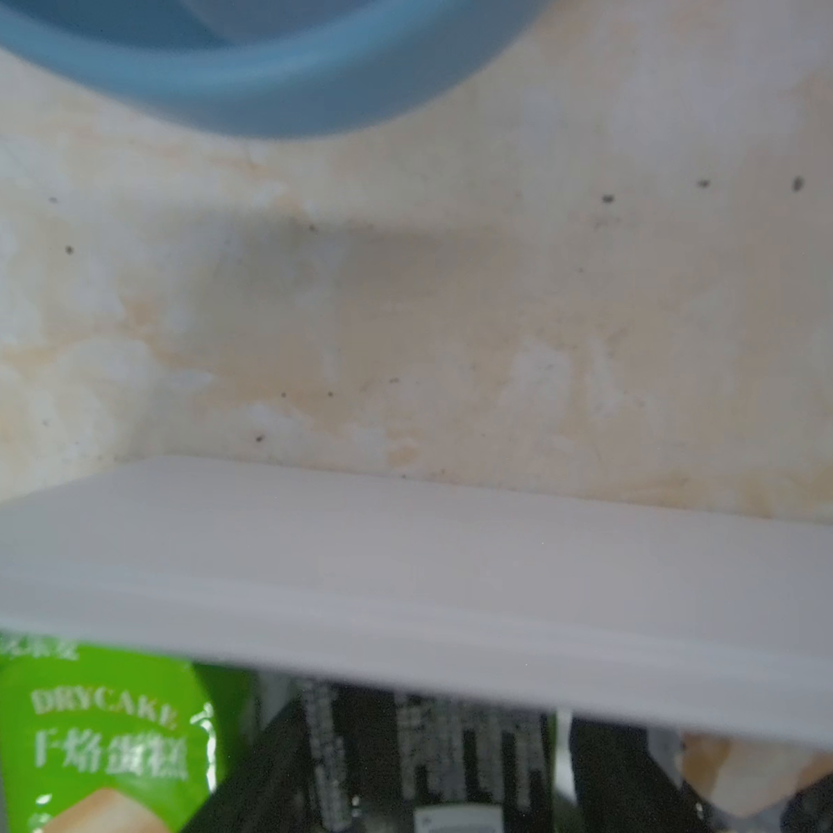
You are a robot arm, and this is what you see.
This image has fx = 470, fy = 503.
To center the blue bowl @ <312, 67> on the tool axis, the gripper moves 15 mm to the left and 98 mm up.
Straight-line range from the fingertips to the black packet @ <395, 776>: 20 mm.
Relative to my fingers, the green packet @ <121, 730> is on my left.
